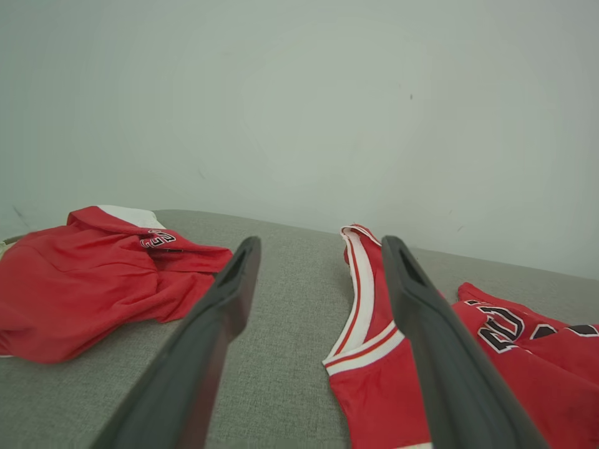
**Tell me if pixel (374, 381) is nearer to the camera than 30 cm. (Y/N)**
Y

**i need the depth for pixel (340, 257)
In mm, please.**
406 mm

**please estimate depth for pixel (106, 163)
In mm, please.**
646 mm

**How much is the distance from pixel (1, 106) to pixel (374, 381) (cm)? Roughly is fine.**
87 cm

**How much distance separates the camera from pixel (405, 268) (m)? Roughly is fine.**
0.09 m

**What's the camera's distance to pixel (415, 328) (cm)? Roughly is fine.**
8 cm

